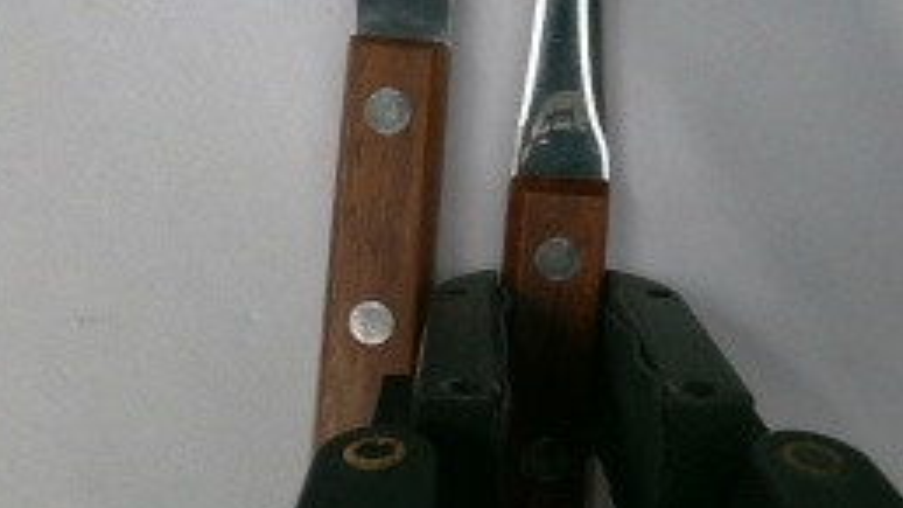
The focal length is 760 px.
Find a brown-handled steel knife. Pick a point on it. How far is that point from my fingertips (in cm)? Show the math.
Where the fingertips would meet: at (531, 321), depth ≈ 11.2 cm
Brown-handled steel knife: at (383, 250), depth ≈ 9.7 cm
Ahead = object depth − fingertip depth = 9.7 − 11.2 = -1.5 cm
Right of the fingertips ≈ -2.0 cm
Down from the fingertips ≈ -1.0 cm
Straight-line distance = √(ahead² + right² + down²) = √((-1.5)² + (-2.0)² + (-1.0)²) = 2.7 cm
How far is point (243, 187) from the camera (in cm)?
10.7
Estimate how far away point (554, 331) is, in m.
0.084
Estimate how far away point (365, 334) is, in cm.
9.1
